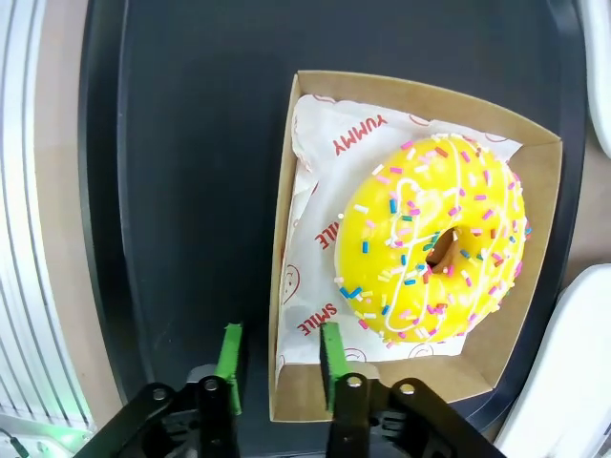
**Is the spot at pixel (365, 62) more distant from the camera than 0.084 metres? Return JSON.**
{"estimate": true}

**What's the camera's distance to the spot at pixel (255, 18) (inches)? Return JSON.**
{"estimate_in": 4.8}

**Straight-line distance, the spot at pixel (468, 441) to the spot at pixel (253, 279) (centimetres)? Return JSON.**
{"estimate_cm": 10.6}

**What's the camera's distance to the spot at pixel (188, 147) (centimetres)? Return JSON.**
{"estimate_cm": 13.5}

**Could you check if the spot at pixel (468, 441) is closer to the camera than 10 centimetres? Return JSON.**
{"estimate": true}

